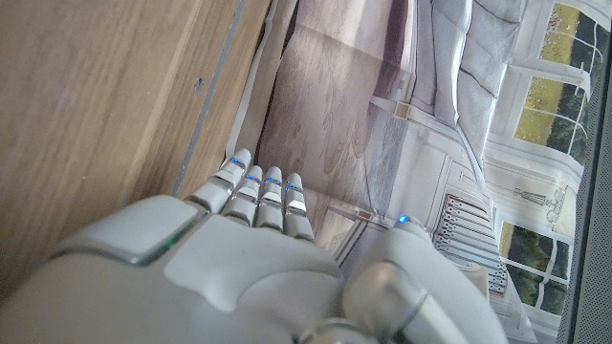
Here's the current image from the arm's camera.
How far is it from point <523, 280> over to point <518, 331>? In cm, please. A rough figure will do. Say it as you would aloud.
Answer: Sixteen centimetres
Which is nearer to us in this shot, point <348, 216> or point <544, 224>?
Answer: Point <348, 216>
Work out whether point <122, 124> or point <316, 208> is the more distant one.
Answer: Point <316, 208>
Quick one: depth of point <370, 156>? In cm, please. A rough figure will do. Say it as you would aloud.
Answer: Thirty-seven centimetres
Guess how far point <518, 331> is from the lens. In cm, please. A rough figure will do. Say it as you would aloud.
Answer: Forty-four centimetres
What is the distance between the camera and point <523, 280>? In cm, please. A rough figure will do. Say it as you would aloud.
Answer: Fifty-four centimetres
